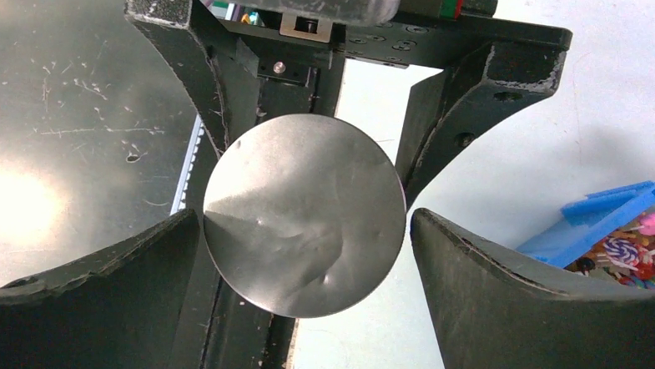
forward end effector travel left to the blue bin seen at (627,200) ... 0.111 m
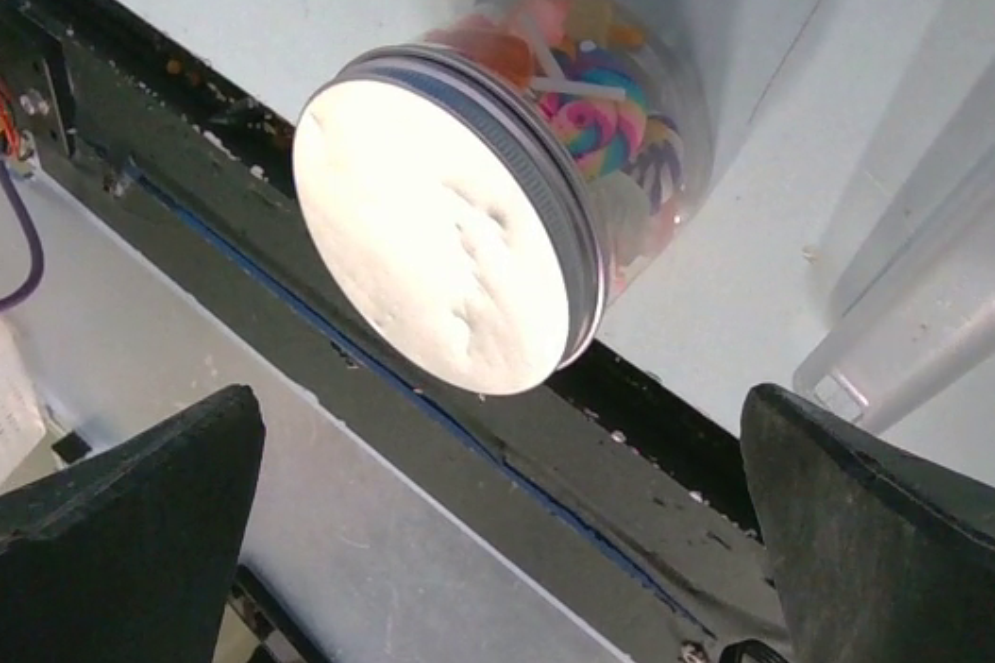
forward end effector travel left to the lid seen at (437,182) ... 0.045 m
